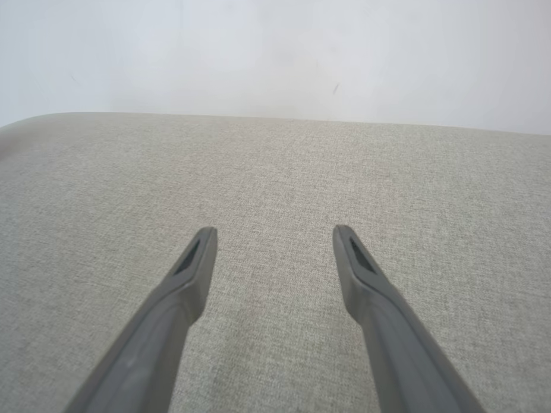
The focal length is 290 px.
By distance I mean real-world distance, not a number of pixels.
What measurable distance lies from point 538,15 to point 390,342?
519 mm

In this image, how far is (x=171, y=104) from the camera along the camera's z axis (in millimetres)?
618

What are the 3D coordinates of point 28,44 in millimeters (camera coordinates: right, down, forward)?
(-540, -354, 649)

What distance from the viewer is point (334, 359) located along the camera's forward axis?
0.399 ft

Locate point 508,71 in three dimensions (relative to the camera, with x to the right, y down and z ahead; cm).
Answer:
(33.5, -19.6, 40.6)

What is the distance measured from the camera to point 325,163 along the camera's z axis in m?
0.253

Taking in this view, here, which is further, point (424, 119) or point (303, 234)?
point (424, 119)

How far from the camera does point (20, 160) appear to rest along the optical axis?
1.026 ft

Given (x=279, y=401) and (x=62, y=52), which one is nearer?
(x=279, y=401)

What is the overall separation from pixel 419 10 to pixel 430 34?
35 mm

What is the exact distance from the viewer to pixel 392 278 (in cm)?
14.9

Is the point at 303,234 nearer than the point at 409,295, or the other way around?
the point at 409,295

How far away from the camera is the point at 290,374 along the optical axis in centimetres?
11.9

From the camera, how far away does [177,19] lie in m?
0.522

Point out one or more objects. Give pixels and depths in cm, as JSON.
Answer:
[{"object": "pale wall", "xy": [285, 50], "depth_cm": 49.2}]

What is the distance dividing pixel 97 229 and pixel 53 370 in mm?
95

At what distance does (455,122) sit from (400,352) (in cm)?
51.1

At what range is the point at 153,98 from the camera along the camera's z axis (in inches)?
24.53
